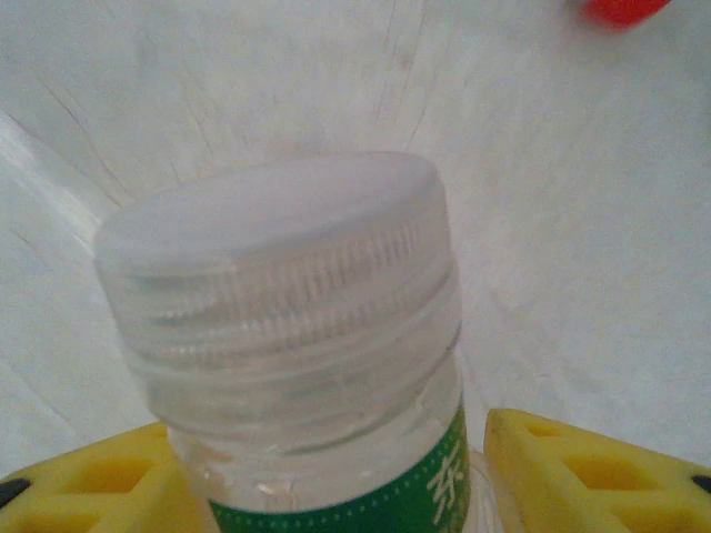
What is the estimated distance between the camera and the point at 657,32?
6.19 inches

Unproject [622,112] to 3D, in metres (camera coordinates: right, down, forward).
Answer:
(0.103, -0.059, 0.163)

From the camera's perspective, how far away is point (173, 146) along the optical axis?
153mm

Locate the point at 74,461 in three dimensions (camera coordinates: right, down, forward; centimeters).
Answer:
(-4.4, 3.1, 6.8)

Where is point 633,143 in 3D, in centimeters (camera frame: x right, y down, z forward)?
(10.9, -4.8, 16.6)

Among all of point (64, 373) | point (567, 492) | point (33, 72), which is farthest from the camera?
point (64, 373)

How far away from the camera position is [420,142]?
0.159m

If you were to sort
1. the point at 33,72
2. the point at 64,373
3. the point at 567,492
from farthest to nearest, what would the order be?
the point at 64,373, the point at 33,72, the point at 567,492

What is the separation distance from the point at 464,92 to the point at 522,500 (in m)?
0.132

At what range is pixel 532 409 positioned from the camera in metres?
0.188

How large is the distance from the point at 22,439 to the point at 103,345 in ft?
0.173

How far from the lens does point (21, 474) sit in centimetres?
6.6

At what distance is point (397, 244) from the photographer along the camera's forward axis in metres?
0.157

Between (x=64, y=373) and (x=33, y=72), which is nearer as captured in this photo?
(x=33, y=72)

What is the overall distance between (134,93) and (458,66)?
0.371 ft

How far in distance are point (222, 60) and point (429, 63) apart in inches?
2.82

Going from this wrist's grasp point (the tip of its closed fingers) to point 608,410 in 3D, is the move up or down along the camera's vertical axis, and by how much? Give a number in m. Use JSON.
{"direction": "down", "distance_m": 0.028}

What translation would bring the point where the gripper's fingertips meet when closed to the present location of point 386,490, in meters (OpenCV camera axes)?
(0.004, -0.003, -0.030)

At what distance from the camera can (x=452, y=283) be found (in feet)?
0.564

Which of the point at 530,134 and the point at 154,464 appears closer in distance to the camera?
the point at 154,464

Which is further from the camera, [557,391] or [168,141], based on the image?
[557,391]

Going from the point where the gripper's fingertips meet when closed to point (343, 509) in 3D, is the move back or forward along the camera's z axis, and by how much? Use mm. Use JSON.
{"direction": "back", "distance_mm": 32}

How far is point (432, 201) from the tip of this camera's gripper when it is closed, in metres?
0.096

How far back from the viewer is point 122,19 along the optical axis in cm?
14.3

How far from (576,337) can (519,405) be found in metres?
0.038

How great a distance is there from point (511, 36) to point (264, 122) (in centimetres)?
9.3

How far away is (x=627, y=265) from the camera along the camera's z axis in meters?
0.177
